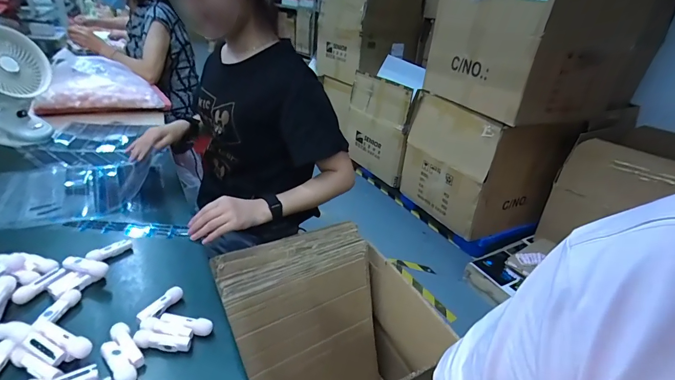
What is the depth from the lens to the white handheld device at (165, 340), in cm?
42.1
